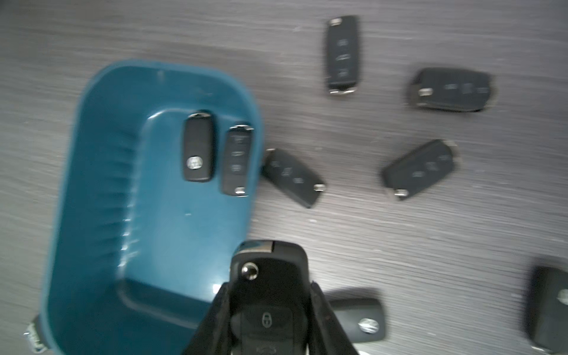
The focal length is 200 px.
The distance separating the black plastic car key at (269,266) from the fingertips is 1.0 inches.
